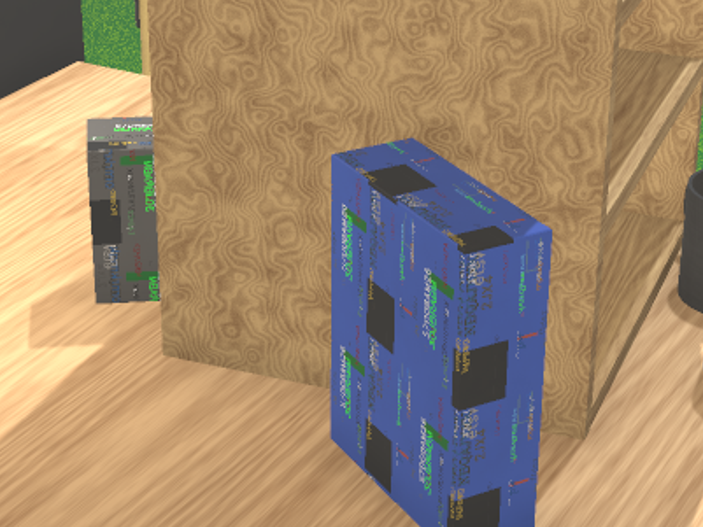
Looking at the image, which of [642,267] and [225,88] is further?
[642,267]

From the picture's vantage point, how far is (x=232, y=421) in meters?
1.238

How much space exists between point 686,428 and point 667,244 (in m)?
0.262

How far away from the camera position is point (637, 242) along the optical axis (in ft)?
4.796

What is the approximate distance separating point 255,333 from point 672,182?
414 mm

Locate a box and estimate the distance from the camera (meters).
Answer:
(439,342), 1.050 meters

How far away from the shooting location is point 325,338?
1.261m

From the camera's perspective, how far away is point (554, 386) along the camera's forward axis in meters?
1.208

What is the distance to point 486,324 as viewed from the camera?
1030 mm

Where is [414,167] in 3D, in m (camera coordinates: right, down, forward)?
(0.039, -0.060, 1.105)

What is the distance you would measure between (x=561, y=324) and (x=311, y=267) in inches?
7.10

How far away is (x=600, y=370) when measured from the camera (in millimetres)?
1272

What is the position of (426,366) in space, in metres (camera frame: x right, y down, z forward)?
(0.045, 0.062, 1.070)

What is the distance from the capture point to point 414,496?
1.121 metres

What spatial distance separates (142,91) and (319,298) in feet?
2.040

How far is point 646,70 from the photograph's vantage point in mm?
1409
